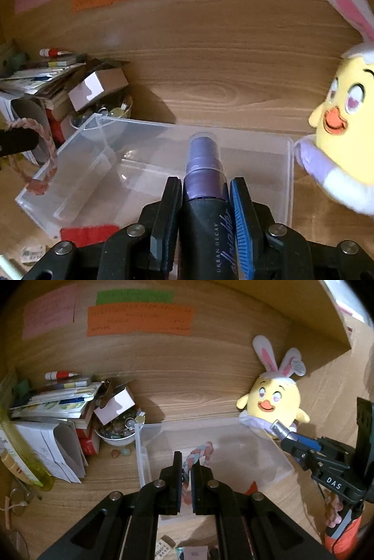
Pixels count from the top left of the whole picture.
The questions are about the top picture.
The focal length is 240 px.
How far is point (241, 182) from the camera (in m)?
0.110
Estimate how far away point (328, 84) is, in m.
0.305
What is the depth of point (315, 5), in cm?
25.0
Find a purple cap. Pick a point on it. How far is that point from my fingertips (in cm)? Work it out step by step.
Where the fingertips would meet: at (205, 192), depth ≈ 12.9 cm
Purple cap: at (204, 178), depth ≈ 11.2 cm
Forward = object depth - fingertip depth = 11.2 - 12.9 = -1.7 cm
Right of the fingertips ≈ 0.0 cm
Down from the fingertips ≈ -1.2 cm
Total distance = sqrt(forward^2 + right^2 + down^2) = sqrt((-1.7)^2 + 0.0^2 + (-1.2)^2) = 2.1 cm
